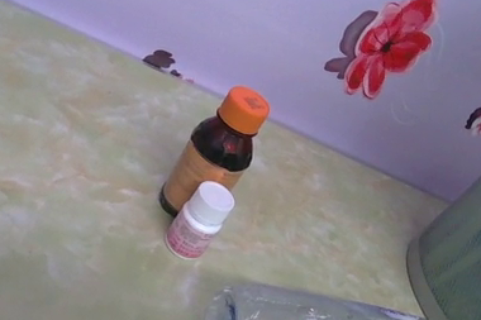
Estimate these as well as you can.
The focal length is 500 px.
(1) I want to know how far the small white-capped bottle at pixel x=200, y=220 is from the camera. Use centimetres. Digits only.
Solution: 31.4
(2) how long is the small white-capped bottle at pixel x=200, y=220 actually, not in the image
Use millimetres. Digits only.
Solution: 55
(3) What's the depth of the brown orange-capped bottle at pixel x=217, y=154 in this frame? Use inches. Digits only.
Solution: 12.5
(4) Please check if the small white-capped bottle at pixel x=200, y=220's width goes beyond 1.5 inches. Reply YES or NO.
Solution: NO.
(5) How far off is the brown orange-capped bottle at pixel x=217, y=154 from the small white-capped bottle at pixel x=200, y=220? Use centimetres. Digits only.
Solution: 4.3
